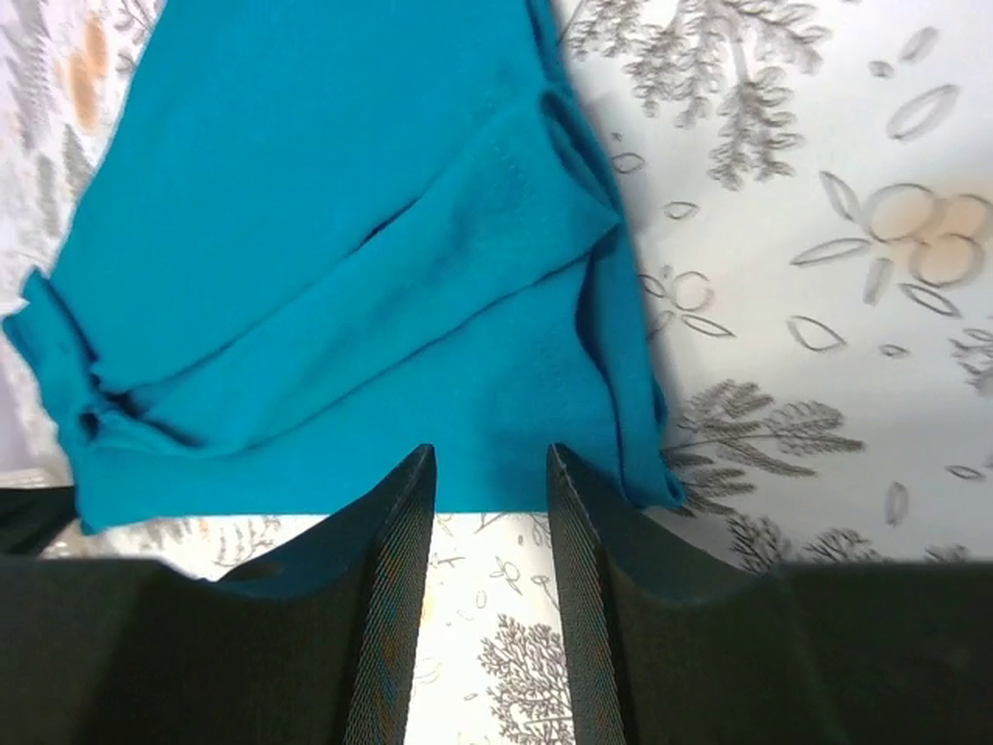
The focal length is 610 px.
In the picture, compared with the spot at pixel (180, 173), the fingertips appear lower.
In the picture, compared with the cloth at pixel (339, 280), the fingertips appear lower.
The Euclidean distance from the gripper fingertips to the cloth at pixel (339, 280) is 0.08 metres.
